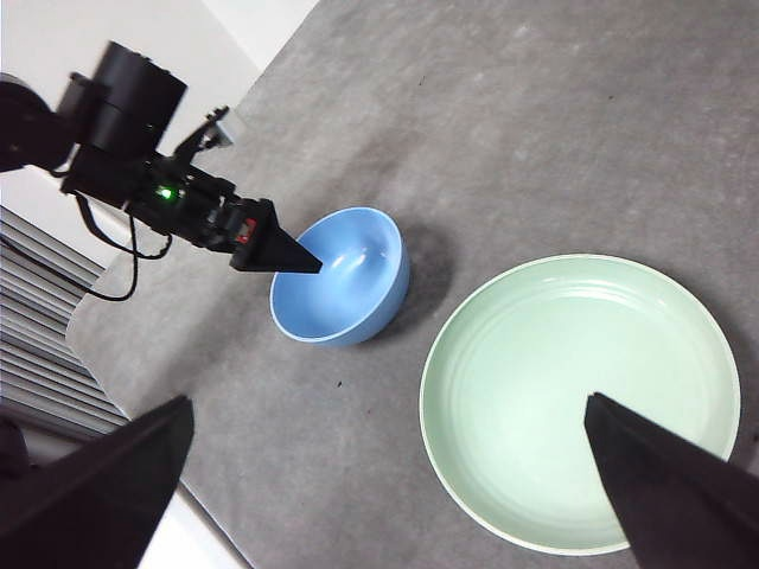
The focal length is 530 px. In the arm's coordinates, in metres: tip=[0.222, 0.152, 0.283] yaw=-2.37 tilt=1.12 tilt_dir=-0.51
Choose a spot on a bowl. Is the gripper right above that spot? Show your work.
Bowl: at (345, 276)
Going straight down, the gripper lands: below the image
Gap right in the image ≈ -0.183 m
Gap up in the image ≈ 0.277 m
Image right, in the arm's axes = (cos(yaw), sin(yaw)) = (cos(-2.37), sin(-2.37)) = (-0.717, -0.697)
Image up, in the arm's axes = (-sin(yaw), cos(yaw)) = (0.697, -0.717)
Move = gap right × image right + gap up × image up = -0.183 × (-0.717, -0.697) + 0.277 × (0.697, -0.717) = (0.324, -0.071) m
New position = tip + move = (0.222, 0.152) + (0.324, -0.071) = (0.546, 0.081) m
Distance to move = √(0.324² + (-0.071)²) = 0.332 m
Lined up (within 0.02 m)? 0.332 ≥ 0.02, so no
